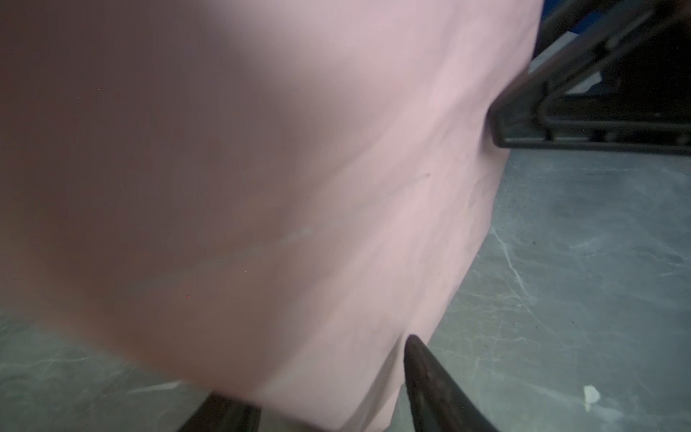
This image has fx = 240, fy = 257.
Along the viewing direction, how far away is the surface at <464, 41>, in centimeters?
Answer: 6.2
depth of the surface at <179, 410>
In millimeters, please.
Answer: 129
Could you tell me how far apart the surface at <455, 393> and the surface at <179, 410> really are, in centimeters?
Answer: 14.2
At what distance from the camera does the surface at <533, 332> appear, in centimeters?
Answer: 14.9
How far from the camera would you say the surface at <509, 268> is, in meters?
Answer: 0.172
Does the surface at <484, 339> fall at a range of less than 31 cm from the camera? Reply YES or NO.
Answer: YES
